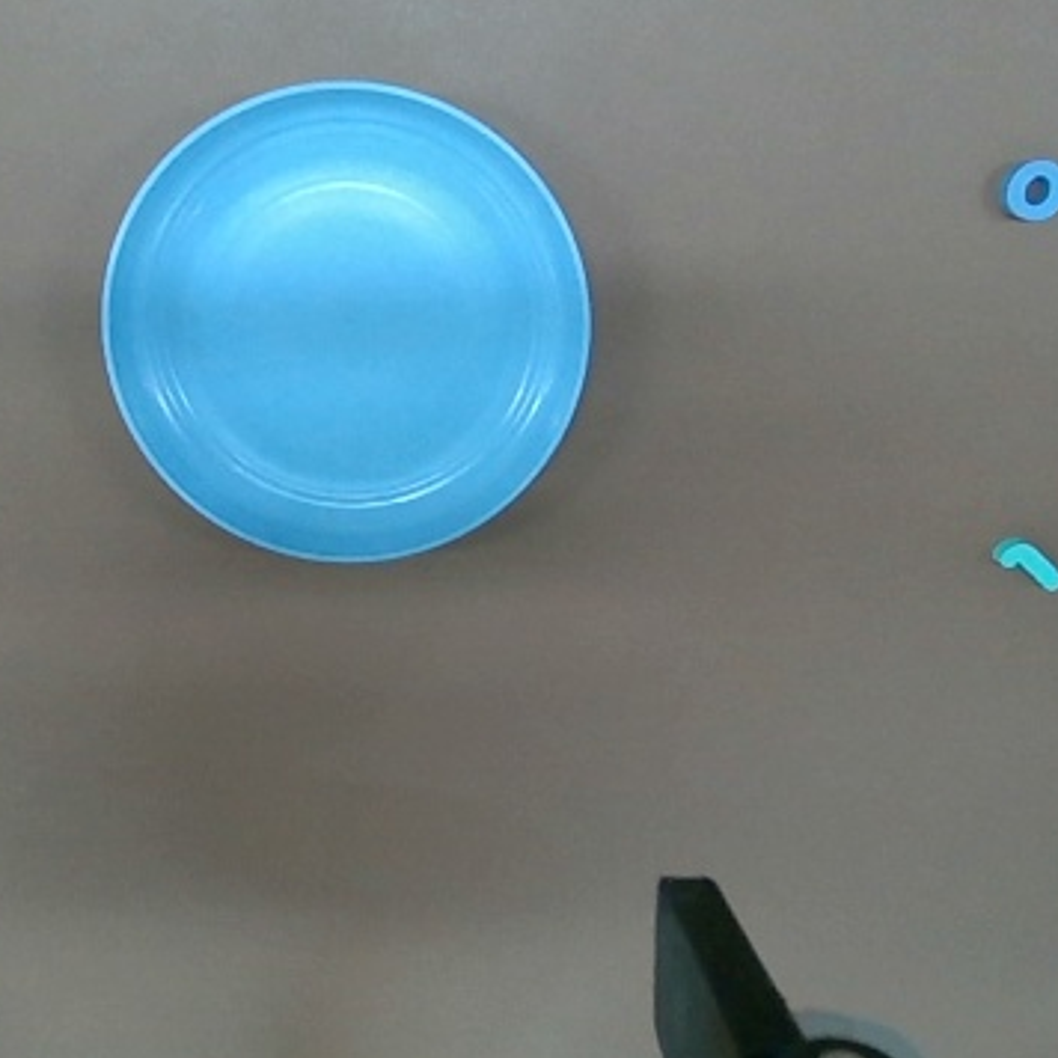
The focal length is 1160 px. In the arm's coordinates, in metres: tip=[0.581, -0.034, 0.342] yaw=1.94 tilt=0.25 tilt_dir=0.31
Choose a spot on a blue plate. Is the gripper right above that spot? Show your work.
Blue plate: at (346, 289)
Going straight down, the gripper lands at: (378, 345)
Gap right in the picture ≈ -0.013 m
Gap up in the picture ≈ 0.024 m
Picture right, in the arm's axes = (cos(yaw), sin(yaw)) = (cos(1.94), sin(1.94)) = (-0.361, 0.933)
Picture up, in the arm's axes = (-sin(yaw), cos(yaw)) = (-0.933, -0.361)
Move = gap right × picture right + gap up × picture up = -0.013 × (-0.361, 0.933) + 0.024 × (-0.933, -0.361) = (-0.018, -0.021) m
Goal = tip + move = (0.581, -0.034) + (-0.018, -0.021) = (0.563, -0.055) m
Length of the move = √((-0.018)² + (-0.021)²) = 0.028 m
Lined up (within 0.02 m)? 0.028 ≥ 0.02, so no
